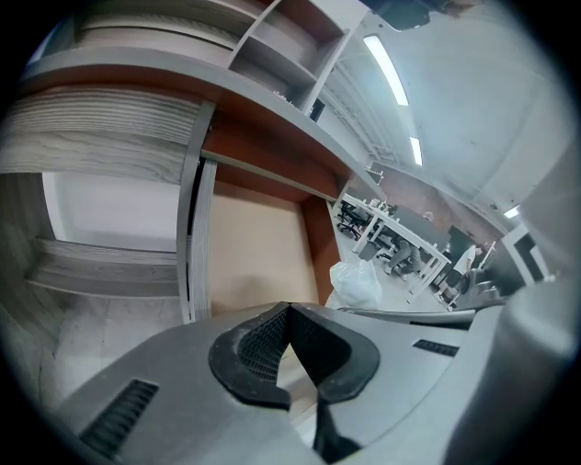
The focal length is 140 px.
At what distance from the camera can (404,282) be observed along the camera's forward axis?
6.442 ft

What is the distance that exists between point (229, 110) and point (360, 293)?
0.596ft

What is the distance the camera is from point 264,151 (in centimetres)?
12.8

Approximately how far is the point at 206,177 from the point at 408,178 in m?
5.312

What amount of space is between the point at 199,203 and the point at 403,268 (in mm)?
3055

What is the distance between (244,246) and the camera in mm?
162

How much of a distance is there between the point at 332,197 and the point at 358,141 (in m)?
4.858

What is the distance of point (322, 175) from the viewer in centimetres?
19.1

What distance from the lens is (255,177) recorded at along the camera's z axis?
0.175 meters

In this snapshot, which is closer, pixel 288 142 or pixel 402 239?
pixel 288 142

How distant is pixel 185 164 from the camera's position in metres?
0.091

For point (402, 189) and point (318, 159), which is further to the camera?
point (402, 189)

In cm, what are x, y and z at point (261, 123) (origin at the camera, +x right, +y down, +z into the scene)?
(-2.5, -9.5, 10.1)

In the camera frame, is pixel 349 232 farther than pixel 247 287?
Yes

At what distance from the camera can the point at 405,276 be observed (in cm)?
205.2

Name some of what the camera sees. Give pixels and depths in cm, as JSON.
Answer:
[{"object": "wad", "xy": [356, 281], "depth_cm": 9.9}]

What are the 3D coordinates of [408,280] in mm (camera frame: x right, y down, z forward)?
(2235, 913, 2079)

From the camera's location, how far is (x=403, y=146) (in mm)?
2666
